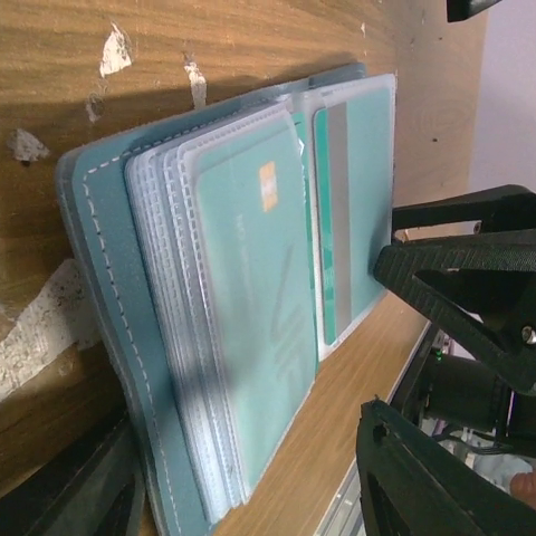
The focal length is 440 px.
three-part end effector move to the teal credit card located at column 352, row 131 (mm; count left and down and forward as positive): [-34, -52, 81]
